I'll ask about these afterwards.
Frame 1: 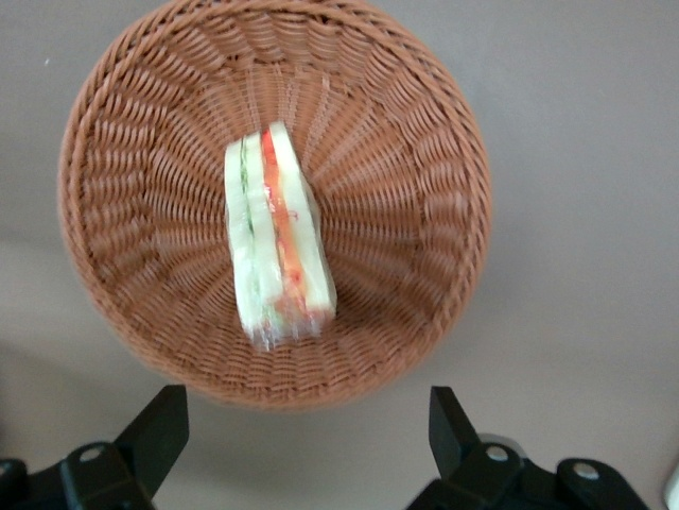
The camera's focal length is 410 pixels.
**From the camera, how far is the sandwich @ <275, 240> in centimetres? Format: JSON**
{"value_cm": 23.6}

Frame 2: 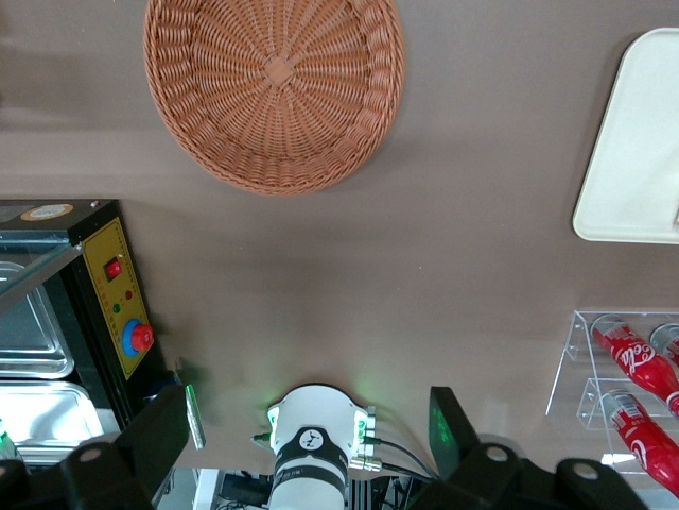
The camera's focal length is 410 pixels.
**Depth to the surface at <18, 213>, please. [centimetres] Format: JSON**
{"value_cm": 55.1}

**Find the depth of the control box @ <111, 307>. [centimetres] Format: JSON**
{"value_cm": 57.7}

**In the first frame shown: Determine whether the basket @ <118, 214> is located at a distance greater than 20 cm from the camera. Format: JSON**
{"value": true}

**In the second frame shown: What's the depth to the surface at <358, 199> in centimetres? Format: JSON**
{"value_cm": 58.5}

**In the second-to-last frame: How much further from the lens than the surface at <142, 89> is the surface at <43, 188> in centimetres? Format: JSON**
{"value_cm": 5.7}

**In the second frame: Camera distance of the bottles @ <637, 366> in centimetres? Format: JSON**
{"value_cm": 56.7}

